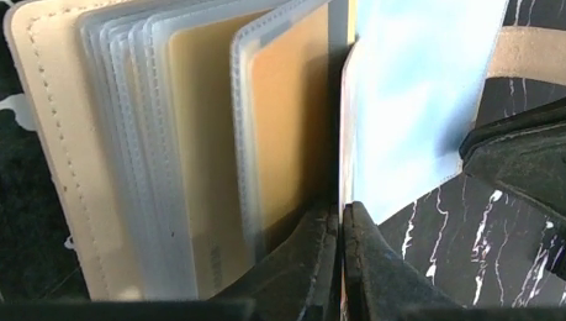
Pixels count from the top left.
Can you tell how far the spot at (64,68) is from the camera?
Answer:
It's about 110 millimeters away.
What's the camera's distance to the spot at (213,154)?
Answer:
116 millimeters.
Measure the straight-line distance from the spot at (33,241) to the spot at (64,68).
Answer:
Roughly 43 millimeters.
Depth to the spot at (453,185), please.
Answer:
Somewhere near 239 millimeters.
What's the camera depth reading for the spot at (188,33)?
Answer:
Depth: 104 millimeters.
